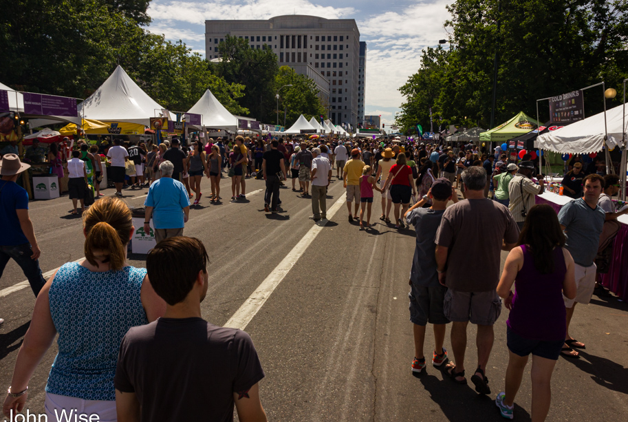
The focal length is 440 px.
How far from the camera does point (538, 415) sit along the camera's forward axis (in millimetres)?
3087

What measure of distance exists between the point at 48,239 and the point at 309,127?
4179 centimetres

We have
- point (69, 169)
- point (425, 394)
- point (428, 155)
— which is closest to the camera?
point (425, 394)

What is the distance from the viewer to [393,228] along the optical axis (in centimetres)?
1067

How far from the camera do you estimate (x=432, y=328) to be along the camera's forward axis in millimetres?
5154

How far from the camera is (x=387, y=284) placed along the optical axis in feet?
21.4

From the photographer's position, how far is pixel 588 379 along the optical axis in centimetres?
406

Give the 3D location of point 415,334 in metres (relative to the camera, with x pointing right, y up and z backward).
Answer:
(0.92, -1.12, -3.96)

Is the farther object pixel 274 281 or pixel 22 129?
pixel 22 129

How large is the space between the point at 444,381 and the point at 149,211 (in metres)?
4.28

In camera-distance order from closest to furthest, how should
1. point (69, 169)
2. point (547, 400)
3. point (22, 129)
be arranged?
point (547, 400), point (69, 169), point (22, 129)

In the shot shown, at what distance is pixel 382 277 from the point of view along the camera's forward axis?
683 cm

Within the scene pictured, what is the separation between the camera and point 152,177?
16182mm

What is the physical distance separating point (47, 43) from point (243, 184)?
20413 mm

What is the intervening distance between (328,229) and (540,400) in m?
7.37

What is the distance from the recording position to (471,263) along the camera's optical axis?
3690 mm

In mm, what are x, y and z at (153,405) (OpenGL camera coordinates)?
(-622, -750, -1684)

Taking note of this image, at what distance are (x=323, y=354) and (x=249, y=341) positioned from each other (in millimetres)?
2790

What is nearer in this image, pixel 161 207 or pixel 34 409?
pixel 34 409

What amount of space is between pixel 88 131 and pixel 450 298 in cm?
1879

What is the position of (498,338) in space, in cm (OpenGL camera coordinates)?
(205, -142, -488)

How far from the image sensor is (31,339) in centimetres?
206
